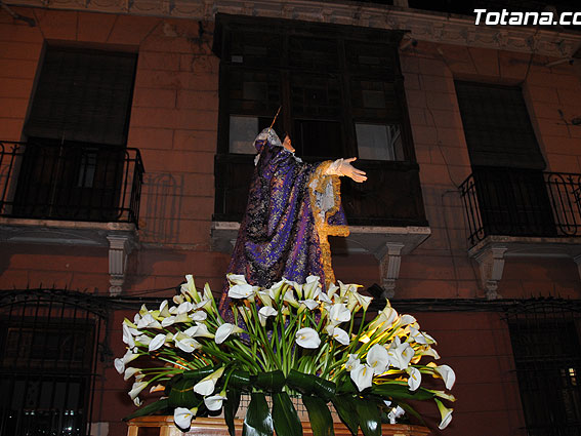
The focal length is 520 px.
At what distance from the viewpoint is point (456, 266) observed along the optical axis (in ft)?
21.3

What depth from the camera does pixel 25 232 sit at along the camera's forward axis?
224 inches

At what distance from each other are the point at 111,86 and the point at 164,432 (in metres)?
6.47

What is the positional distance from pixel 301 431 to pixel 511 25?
8.40 metres

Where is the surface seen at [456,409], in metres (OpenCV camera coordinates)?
(1.82, 2.10, 5.67)

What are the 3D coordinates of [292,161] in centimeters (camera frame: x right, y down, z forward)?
(1, -36, 329)

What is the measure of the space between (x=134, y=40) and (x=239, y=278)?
646 centimetres

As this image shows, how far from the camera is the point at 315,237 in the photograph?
301 centimetres

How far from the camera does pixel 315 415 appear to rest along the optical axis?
4.80ft

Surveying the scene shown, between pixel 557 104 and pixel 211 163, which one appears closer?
pixel 211 163

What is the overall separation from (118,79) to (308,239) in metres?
5.35

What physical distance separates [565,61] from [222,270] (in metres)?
6.42

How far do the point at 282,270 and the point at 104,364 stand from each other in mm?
3338

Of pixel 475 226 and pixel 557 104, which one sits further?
pixel 557 104

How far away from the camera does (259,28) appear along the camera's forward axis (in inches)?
278

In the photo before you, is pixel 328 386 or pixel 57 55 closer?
pixel 328 386

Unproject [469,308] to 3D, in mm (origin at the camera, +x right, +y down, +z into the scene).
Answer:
(2155, 1083, 6204)

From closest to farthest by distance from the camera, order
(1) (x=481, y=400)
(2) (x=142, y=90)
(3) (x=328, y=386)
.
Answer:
(3) (x=328, y=386), (1) (x=481, y=400), (2) (x=142, y=90)

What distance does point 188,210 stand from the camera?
6.33 m

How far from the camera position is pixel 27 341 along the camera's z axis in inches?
219

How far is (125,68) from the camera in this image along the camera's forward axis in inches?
290

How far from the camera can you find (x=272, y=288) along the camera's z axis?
1781mm

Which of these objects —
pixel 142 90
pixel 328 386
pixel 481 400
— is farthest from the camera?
pixel 142 90
